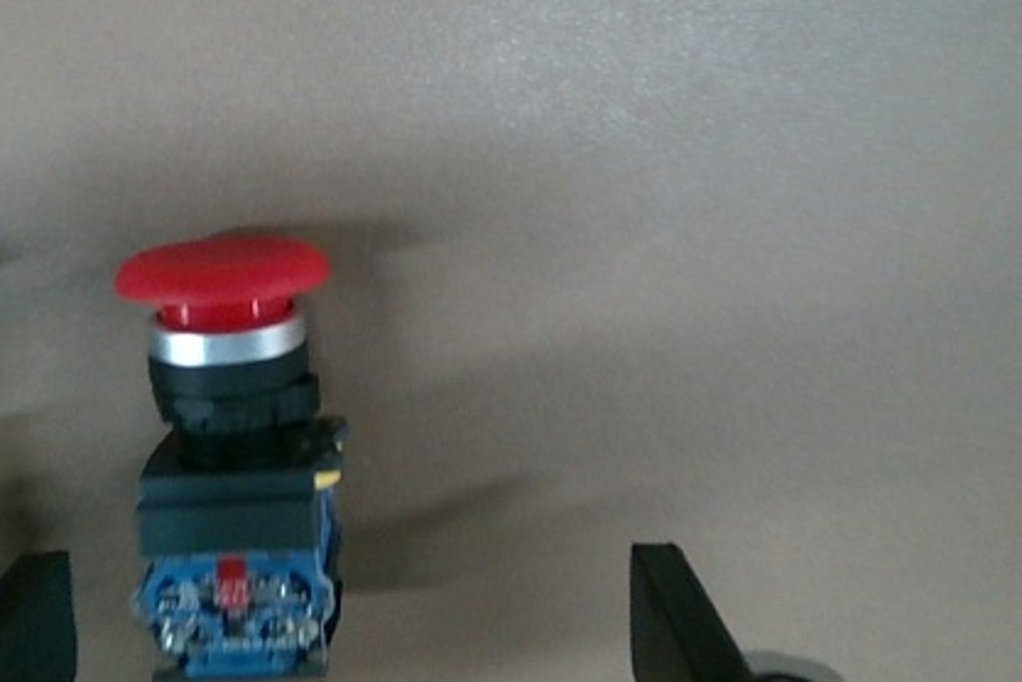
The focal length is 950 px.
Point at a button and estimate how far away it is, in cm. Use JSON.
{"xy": [234, 464], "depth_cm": 17.8}
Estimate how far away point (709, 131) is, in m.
0.193
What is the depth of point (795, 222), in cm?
19.4
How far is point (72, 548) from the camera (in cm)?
20.7
